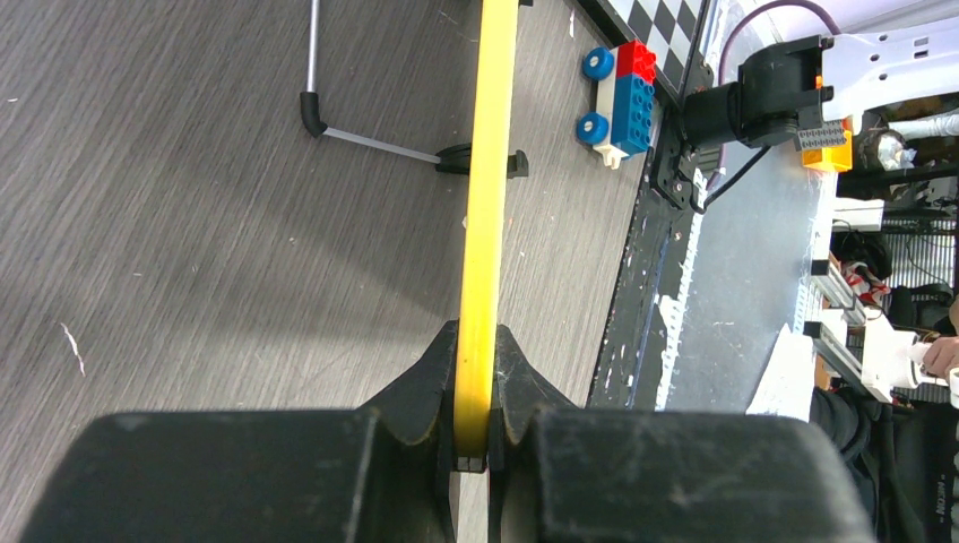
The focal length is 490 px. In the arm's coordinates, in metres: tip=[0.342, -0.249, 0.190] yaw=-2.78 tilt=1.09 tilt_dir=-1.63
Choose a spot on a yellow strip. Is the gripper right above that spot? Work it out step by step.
Yellow strip: at (504, 23)
Going straight down, the gripper lands at: (294, 321)
Error right in the picture ≈ -0.029 m (as if seen from straight overhead; perspective puts the point's pixel right of the landing spot)
Error up in the picture ≈ 0.064 m
Picture right, in the arm's axes = (cos(yaw), sin(yaw)) = (cos(-2.78), sin(-2.78)) = (-0.935, -0.354)
Picture up, in the arm's axes = (-sin(yaw), cos(yaw)) = (0.354, -0.935)
Move = error right · picture right + error up · picture up = -0.029 · (-0.935, -0.354) + 0.064 · (0.354, -0.935) = (0.050, -0.050) m
Target = tip + move = (0.342, -0.249) + (0.050, -0.050) = (0.392, -0.299) m
Distance to move = √(0.050² + (-0.050)²) = 0.071 m
Lined up (within 0.02 m)? 0.071 ≥ 0.02, so no
